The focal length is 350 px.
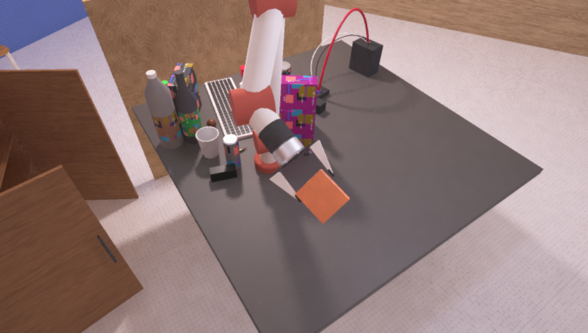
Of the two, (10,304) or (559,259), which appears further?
(559,259)

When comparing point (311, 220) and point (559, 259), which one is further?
point (559, 259)

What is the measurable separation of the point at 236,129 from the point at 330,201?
2.502 ft

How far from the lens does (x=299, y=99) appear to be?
3.940ft

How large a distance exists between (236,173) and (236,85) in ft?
1.949

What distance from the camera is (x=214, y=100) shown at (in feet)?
5.139

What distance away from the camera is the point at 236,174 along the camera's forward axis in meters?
1.256

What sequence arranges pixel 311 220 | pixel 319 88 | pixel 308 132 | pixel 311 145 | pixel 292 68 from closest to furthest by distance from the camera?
pixel 311 145 → pixel 311 220 → pixel 308 132 → pixel 319 88 → pixel 292 68

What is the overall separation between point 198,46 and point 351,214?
117.7cm

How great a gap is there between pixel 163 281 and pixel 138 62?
104.6 cm

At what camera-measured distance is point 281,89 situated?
3.845ft

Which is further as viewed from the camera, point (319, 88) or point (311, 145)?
point (319, 88)

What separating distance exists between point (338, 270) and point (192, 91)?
90.2cm

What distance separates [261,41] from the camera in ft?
2.575

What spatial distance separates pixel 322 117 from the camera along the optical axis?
1.519 metres

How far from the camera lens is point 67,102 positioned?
5.029 ft

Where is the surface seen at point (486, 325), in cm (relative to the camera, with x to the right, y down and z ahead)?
(86.7, 71.4, 157.6)

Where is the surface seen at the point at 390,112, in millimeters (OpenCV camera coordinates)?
(429, -238, 1551)

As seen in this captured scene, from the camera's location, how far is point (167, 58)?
170.5cm

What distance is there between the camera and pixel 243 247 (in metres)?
1.073

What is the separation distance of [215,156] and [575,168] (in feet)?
7.606

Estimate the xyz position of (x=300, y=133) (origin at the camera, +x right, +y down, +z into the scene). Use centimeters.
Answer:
(2.5, -12.3, 131.2)

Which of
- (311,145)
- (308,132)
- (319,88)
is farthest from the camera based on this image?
(319,88)
